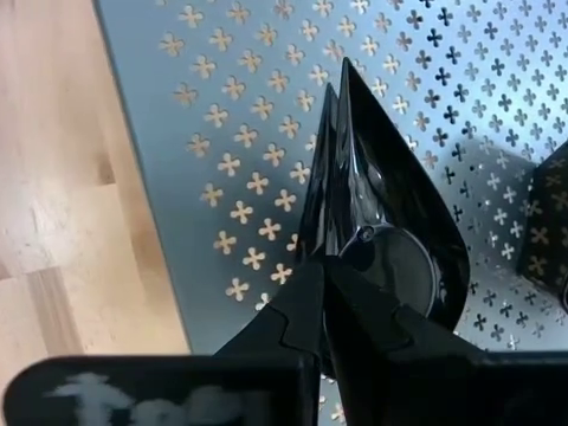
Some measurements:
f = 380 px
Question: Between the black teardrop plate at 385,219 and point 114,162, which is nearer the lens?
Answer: the black teardrop plate at 385,219

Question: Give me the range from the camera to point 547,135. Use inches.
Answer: 7.0 inches

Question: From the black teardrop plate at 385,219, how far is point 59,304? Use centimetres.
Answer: 22.1 centimetres

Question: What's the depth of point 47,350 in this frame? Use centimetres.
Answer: 24.3 centimetres

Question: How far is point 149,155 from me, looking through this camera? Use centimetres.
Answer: 11.9 centimetres

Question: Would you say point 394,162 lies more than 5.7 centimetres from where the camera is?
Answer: yes

